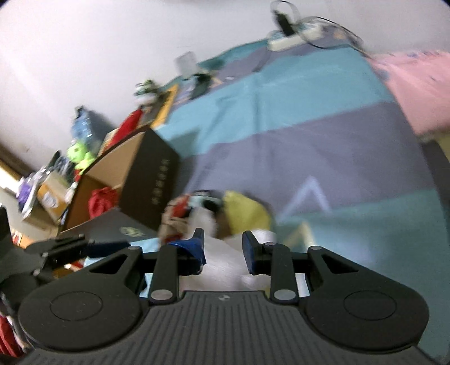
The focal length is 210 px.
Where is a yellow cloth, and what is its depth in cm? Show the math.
Pixel: (246, 214)
Edges: (225, 213), (265, 208)
Size in pixels = √((265 − 225)² + (213 − 208)²) = 40 px
True size ≈ 5.0 cm
Distance from the camera = focal length × true size ÷ size in pixels = 210 × 5.0 ÷ 40 = 26.2 cm
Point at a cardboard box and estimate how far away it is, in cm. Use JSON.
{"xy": [139, 168], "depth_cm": 33.7}
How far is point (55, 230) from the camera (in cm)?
100.6
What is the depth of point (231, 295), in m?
0.061
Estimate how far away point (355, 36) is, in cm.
35.6
